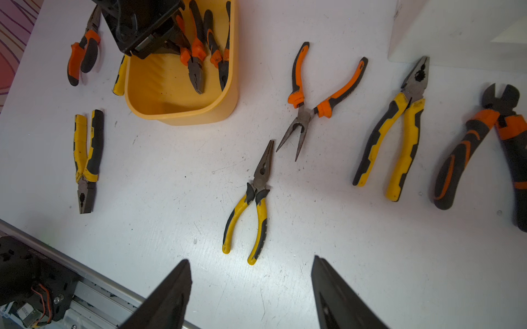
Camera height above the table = 11 inches
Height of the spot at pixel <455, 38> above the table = 2 inches
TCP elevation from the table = 7 inches
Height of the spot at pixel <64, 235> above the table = 0 inches
